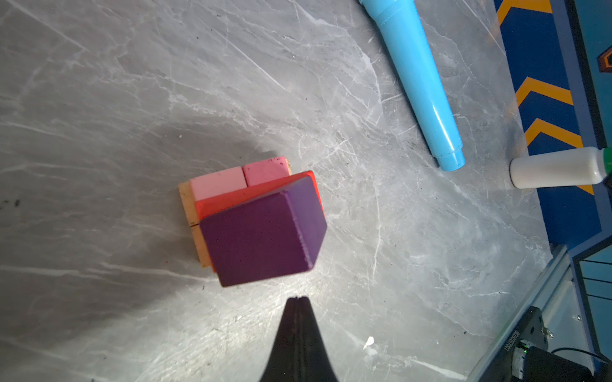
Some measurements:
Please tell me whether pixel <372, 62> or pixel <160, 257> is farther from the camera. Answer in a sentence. That's pixel <372, 62>.
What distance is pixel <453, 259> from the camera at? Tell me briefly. Maybe 26.9 centimetres.
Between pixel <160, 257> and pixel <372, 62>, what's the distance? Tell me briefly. ~25.6 centimetres
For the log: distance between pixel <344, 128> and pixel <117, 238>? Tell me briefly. Looks like 18.8 centimetres.
